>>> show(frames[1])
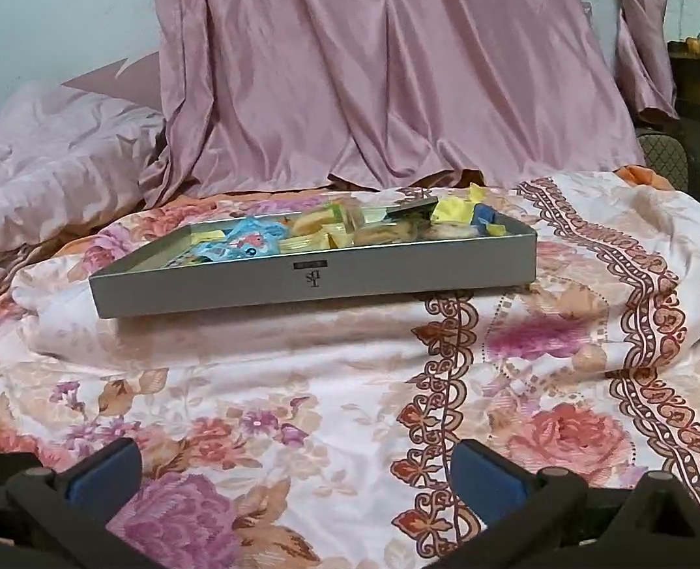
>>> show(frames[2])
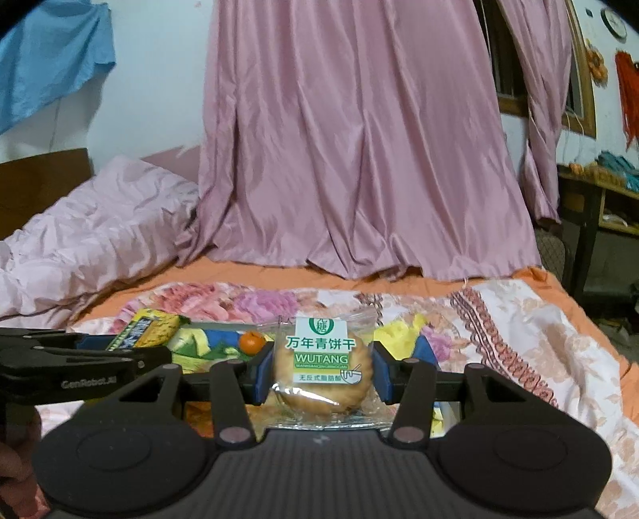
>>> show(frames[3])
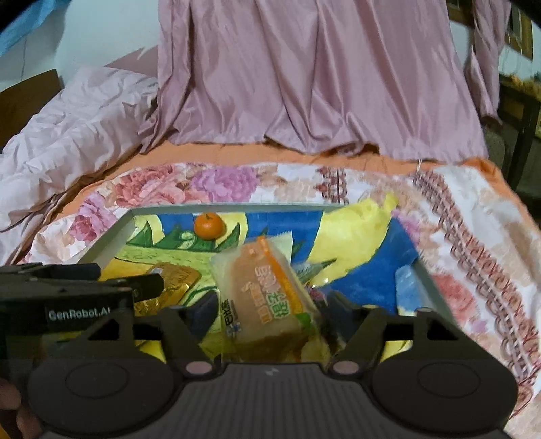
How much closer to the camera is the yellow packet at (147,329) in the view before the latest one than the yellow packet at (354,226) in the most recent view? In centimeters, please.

8.8 centimeters

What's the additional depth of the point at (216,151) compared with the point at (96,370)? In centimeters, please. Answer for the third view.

60.1 centimeters

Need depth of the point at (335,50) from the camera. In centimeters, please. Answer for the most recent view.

55.7 centimeters

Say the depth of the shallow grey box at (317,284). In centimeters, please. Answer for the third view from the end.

34.0 centimeters

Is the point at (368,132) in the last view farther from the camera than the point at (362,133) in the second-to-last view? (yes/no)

no

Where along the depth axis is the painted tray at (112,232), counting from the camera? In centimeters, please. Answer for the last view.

28.1 centimeters

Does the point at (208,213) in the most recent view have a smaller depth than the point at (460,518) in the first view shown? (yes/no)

no

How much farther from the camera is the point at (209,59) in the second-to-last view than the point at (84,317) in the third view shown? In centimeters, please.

72.4 centimeters

